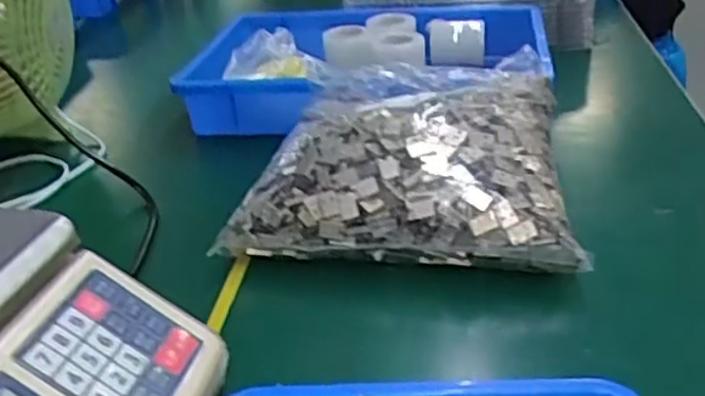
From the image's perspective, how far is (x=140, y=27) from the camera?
125.9 cm

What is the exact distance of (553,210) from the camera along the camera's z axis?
50.8 centimetres

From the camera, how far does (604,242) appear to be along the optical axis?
0.545 metres

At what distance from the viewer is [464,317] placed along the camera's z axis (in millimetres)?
524

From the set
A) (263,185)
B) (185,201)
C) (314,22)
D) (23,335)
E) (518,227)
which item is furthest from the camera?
(185,201)

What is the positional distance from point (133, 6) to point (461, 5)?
0.632 metres

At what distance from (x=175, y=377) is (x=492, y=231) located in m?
0.225

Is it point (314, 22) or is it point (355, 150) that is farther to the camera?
point (314, 22)

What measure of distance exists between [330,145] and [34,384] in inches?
10.87

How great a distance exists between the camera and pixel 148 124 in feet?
3.435

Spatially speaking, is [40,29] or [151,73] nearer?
[40,29]

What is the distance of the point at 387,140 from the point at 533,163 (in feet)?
0.344

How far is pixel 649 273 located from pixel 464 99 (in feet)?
0.605

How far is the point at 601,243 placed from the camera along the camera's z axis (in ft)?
1.797

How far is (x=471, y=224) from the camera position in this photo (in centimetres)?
50.3

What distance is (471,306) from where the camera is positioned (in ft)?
1.725

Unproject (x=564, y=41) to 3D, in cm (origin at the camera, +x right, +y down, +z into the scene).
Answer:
(25.5, -18.8, 90.9)

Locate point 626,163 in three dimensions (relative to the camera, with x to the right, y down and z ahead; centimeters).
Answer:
(22.7, -2.9, 62.5)

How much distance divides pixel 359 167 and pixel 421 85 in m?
0.139

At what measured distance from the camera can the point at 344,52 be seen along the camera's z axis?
0.808m

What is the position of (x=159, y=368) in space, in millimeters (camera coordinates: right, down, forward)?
(-100, 89, 394)

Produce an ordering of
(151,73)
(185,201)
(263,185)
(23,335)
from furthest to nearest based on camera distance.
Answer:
(151,73) > (185,201) > (263,185) > (23,335)
